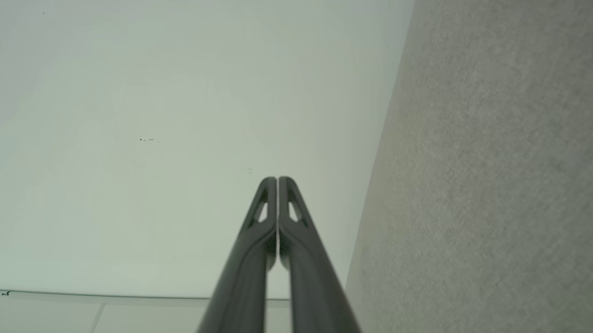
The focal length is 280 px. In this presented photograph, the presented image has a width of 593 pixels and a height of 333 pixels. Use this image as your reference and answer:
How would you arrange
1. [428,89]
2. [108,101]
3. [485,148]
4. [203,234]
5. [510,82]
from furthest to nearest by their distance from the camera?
[203,234]
[108,101]
[428,89]
[485,148]
[510,82]

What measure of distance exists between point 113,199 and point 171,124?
0.325 m

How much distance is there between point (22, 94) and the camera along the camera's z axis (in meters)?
0.584

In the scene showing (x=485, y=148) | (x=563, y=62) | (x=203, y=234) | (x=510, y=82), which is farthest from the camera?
(x=203, y=234)

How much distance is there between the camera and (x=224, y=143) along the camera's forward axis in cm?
67.7

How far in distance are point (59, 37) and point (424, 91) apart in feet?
2.236

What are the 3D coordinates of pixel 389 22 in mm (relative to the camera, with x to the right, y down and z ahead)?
(171, -268, 533)

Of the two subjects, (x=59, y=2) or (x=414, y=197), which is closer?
(x=414, y=197)

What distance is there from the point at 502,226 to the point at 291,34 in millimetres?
480

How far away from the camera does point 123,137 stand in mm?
658

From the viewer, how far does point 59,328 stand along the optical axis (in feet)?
2.654

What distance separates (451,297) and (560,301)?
0.099 m

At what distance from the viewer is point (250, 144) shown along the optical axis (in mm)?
678

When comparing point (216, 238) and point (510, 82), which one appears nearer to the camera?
point (510, 82)

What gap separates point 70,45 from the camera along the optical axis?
53.5 cm

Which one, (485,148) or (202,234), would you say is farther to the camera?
(202,234)

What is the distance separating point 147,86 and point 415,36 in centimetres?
53.1

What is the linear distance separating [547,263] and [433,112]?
153 millimetres

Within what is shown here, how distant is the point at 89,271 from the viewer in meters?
0.951

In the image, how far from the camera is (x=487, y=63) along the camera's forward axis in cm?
20.1

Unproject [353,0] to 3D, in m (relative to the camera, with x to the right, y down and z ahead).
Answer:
(0.101, -0.297, 0.511)

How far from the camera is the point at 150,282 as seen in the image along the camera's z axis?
39.02 inches

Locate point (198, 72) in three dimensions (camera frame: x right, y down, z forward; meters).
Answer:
(-0.207, -0.199, 0.578)
